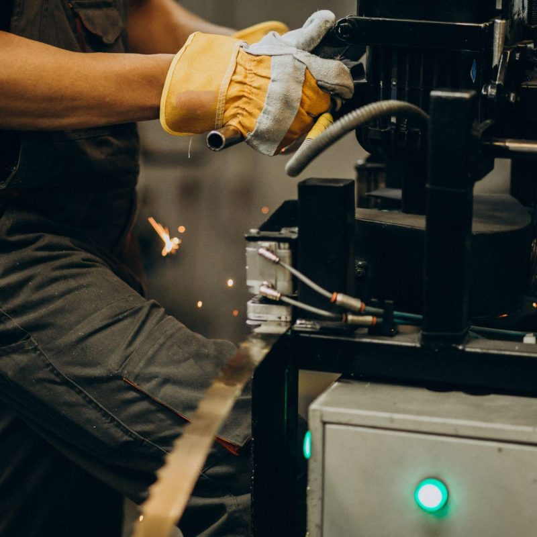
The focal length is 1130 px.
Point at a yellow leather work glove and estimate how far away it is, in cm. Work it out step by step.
Pixel: (253, 86)
Edges: (162, 99), (348, 71)
Apparent span = sqrt((348 - 162)^2 + (99 - 71)^2) = 188 px
Real span: about 25.0 cm
Depth = focal length * real span / apparent span = 1130 * 25.0 / 188 = 150.3 cm
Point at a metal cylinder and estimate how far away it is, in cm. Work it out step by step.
Pixel: (223, 138)
Edges: (207, 142), (241, 133)
Apparent span = sqrt((241 - 207)^2 + (142 - 133)^2) = 35 px
Real span: about 4.3 cm
Depth = focal length * real span / apparent span = 1130 * 4.3 / 35 = 138.8 cm
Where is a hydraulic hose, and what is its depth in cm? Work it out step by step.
Pixel: (351, 125)
Edges: (285, 167), (409, 103)
Apparent span = sqrt((409 - 285)^2 + (167 - 103)^2) = 140 px
Real span: about 15.7 cm
Depth = focal length * real span / apparent span = 1130 * 15.7 / 140 = 126.7 cm
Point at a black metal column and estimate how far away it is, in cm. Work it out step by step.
Pixel: (449, 215)
Edges: (445, 340), (453, 92)
Apparent span = sqrt((453 - 445)^2 + (340 - 92)^2) = 248 px
Real span: about 28.7 cm
Depth = focal length * real span / apparent span = 1130 * 28.7 / 248 = 130.8 cm
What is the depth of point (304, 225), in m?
1.365
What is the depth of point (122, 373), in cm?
157.6
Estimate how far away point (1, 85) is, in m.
1.540
